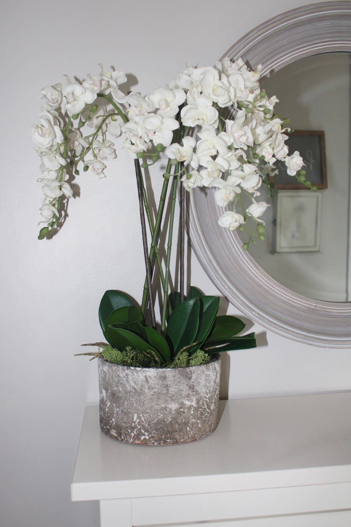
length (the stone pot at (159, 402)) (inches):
8
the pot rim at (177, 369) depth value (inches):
39
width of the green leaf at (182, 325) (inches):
2
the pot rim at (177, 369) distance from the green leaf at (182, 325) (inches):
3
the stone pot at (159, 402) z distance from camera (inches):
39
